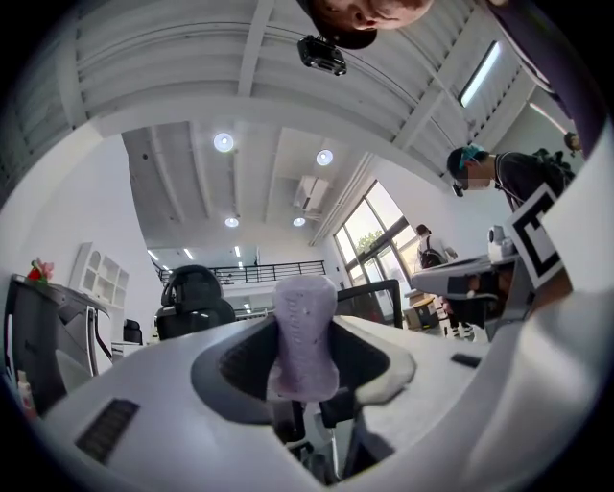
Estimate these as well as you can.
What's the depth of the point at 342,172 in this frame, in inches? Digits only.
185.0
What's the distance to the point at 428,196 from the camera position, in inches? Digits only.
103.3
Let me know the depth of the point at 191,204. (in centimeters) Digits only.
456.7
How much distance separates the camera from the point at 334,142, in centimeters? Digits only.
392.1
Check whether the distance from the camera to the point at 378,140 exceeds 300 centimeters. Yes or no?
no
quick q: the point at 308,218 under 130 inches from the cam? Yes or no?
no
